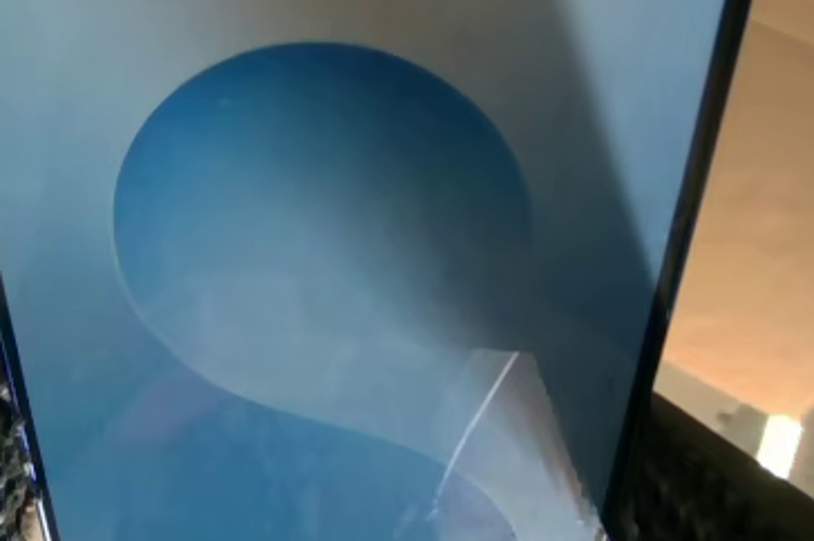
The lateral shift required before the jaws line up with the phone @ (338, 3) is 2 mm to the right.
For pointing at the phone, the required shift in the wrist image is up.
